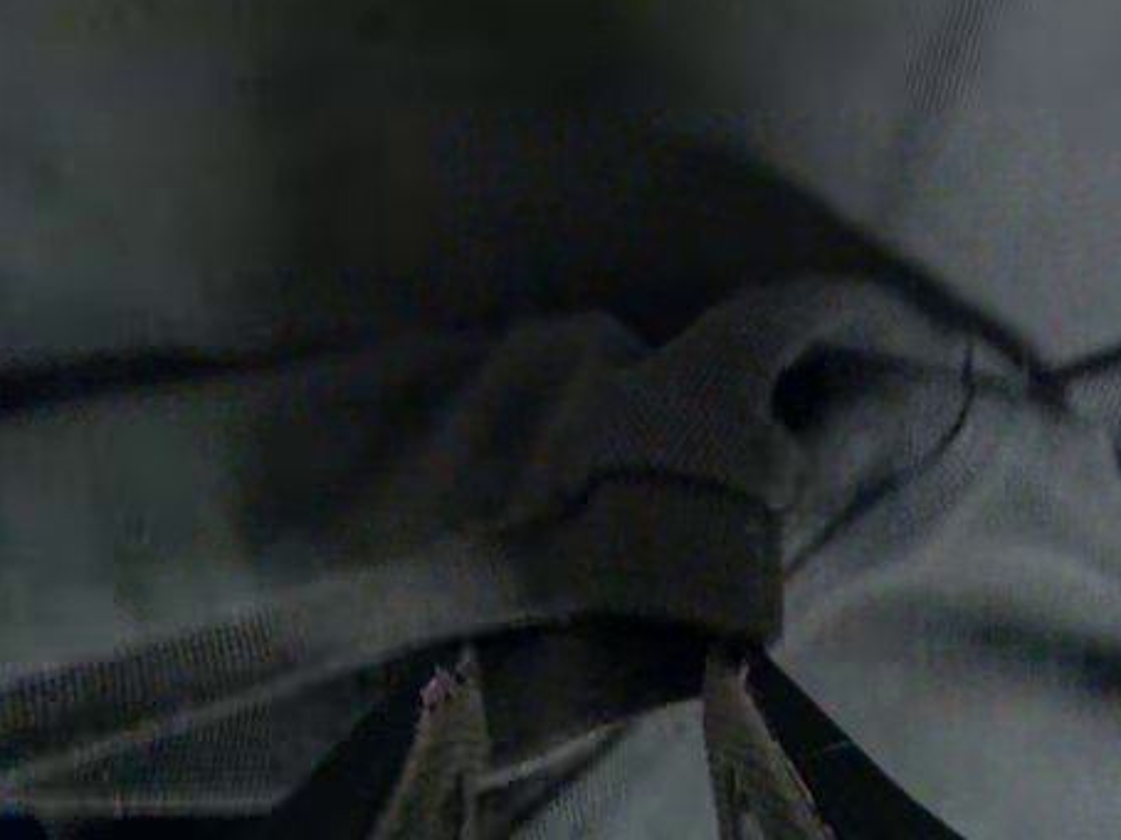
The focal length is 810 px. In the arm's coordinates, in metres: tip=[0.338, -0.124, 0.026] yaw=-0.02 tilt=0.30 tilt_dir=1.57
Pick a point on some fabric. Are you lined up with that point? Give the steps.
Fabric: at (660, 532)
Going straight down, the gripper lands at: (586, 626)
Error right in the picture: about 0.009 m
Error up in the picture: about 0.014 m
Picture right, in the arm's axes = (cos(yaw), sin(yaw)) = (cos(-0.02), sin(-0.02)) = (1.000, -0.020)
Picture up, in the arm's axes = (-sin(yaw), cos(yaw)) = (0.020, 1.000)
Move = error right * picture right + error up * picture up = 0.009 * (1.000, -0.020) + 0.014 * (0.020, 1.000) = (0.009, 0.014) m
Goal = tip + move = (0.338, -0.124) + (0.009, 0.014) = (0.347, -0.110) m
Distance to move = sqrt(0.009^2 + 0.014^2) = 0.017 m
Lined up (within 0.02 m)? 0.017 < 0.02, so yes
